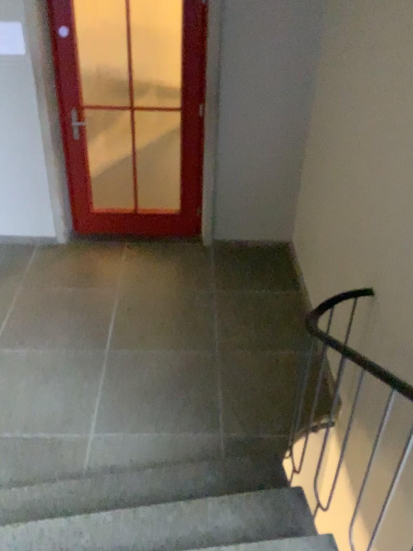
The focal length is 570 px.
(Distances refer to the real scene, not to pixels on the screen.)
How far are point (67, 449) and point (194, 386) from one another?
84cm

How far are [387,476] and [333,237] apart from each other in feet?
4.96

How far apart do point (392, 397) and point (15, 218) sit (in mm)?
3410

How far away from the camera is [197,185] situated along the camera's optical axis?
4642 millimetres

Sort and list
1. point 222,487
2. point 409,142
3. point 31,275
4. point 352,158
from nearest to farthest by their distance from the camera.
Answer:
point 409,142
point 222,487
point 352,158
point 31,275

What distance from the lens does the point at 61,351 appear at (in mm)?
3719

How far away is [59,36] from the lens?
158 inches

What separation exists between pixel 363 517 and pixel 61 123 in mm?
3420

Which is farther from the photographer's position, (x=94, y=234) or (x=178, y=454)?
(x=94, y=234)

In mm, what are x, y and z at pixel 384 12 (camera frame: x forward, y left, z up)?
(2616, -825, 1218)

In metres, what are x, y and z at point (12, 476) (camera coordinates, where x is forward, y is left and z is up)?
(2.85, 0.97, -1.00)

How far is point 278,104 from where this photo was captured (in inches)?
164

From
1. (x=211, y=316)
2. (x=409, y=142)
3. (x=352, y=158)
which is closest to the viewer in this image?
(x=409, y=142)

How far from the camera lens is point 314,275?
158 inches

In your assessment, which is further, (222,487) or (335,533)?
(222,487)

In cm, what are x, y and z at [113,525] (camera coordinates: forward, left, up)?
(241, 39, -106)

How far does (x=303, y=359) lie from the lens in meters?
2.86

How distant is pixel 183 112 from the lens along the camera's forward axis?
14.3 feet

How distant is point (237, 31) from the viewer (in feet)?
12.7

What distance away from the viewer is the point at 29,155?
4.34 metres

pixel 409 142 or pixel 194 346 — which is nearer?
pixel 409 142

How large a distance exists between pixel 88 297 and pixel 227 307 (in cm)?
103

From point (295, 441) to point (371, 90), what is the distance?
1.78 meters
